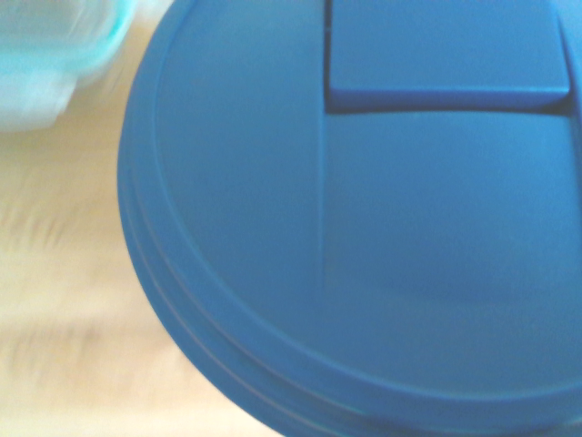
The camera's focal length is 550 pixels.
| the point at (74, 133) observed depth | 38.9 centimetres |
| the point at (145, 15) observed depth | 42.5 centimetres |
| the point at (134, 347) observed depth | 34.6 centimetres |
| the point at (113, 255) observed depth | 36.4 centimetres |
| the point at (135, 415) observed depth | 33.3 centimetres |
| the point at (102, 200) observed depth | 37.6 centimetres |
